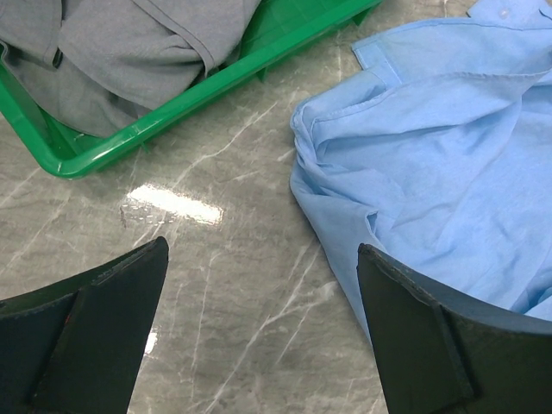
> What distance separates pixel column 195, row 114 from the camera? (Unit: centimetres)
Approximately 30.7 cm.
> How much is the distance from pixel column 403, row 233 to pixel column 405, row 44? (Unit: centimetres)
Estimated: 20.8 cm.
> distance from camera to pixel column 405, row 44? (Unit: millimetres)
I'd say 363 mm.
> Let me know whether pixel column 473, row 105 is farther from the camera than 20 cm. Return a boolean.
true
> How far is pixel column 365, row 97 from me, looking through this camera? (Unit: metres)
Approximately 0.313 m.
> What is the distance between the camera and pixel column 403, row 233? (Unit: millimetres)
I'd estimate 314 mm.
